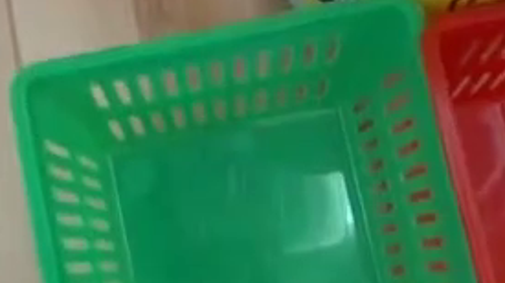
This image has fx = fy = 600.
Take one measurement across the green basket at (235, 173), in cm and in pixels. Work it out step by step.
Real size ≈ 11.1 cm
Edges: (44, 280), (455, 200)
Size in pixels = √((455 - 44)² + (280 - 200)²) = 419 px
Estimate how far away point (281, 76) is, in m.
0.186
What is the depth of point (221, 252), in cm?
21.1
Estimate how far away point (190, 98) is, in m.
0.188
